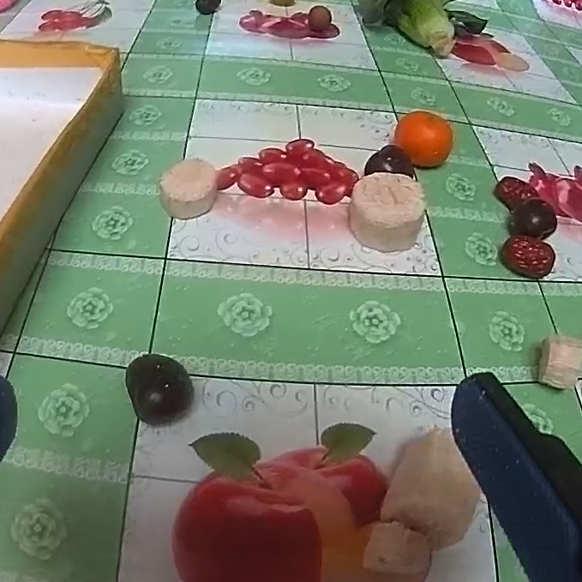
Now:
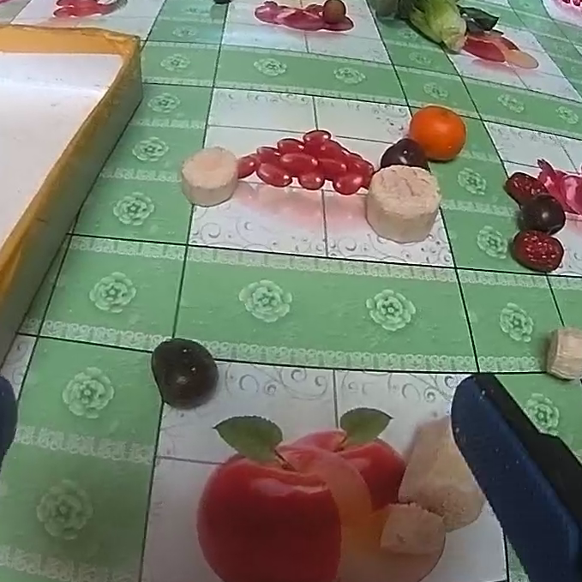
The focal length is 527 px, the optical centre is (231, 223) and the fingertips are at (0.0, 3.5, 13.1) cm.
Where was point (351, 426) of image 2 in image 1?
[332, 442]
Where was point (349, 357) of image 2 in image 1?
[330, 371]
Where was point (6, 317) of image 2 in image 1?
out of view
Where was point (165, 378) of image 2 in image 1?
[139, 395]
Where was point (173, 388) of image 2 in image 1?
[147, 406]
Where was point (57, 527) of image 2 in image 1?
[31, 546]
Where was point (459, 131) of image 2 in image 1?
[447, 136]
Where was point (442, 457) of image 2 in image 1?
[426, 475]
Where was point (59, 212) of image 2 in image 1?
[36, 226]
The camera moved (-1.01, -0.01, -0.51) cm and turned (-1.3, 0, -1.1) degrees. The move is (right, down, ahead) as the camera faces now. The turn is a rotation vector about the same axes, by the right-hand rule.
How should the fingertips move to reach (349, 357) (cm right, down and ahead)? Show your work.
In image 1: (330, 371)
Lens distortion: small
Without the rotation = (330, 371) rotated by (1.3, 0, 1.1) degrees = (327, 360)
Parallax in x = 327 - 349 = -22 px
Pixels from centre = 327 - 231 = 96 px
Depth = (focal length * move right - pixels from centre * move ahead) / parallax = (527 * (-1.01) - 96 * (-0.51)) / (-22) = (-532.27 - (-48.96)) / (-22) = -483.31 / (-22) = 22.0 cm
Right of the camera ~ 5.1 cm
Down from the camera ~ 5.8 cm
Offset = (right, down, depth) - fingertips = (5.1, 5.8, 22.0) - (0.0, 3.5, 13.1) = (5.1, 2.3, 8.9) cm
Between the fingers? no
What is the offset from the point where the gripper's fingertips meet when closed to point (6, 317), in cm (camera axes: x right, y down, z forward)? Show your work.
In image 1: out of view, so can't triangulate
Depth by eye ~ 19.0 cm
Right of the camera ~ -8.8 cm
Down from the camera ~ 3.7 cm
Offset = (right, down, depth) - fingertips = (-8.8, 3.7, 19.0) - (0.0, 3.5, 13.1) = (-8.8, 0.2, 5.9) cm
Between the fingers? no
